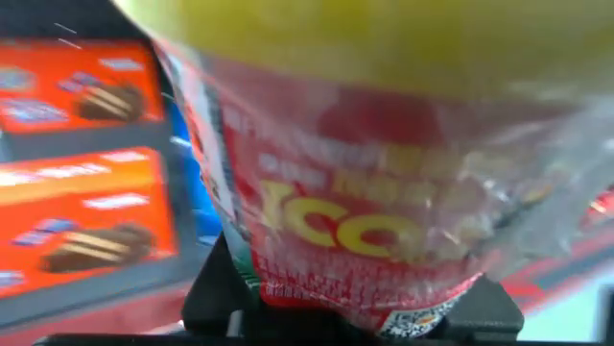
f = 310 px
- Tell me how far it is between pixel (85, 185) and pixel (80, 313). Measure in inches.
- Roughly 4.6 inches
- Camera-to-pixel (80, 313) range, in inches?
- Roughly 10.2 inches
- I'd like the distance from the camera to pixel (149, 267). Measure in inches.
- Roughly 11.6 inches
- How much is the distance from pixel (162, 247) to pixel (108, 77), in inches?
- Roughly 9.0 inches
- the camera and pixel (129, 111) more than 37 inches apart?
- No
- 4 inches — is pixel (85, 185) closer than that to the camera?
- No
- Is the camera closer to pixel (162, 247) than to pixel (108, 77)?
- Yes
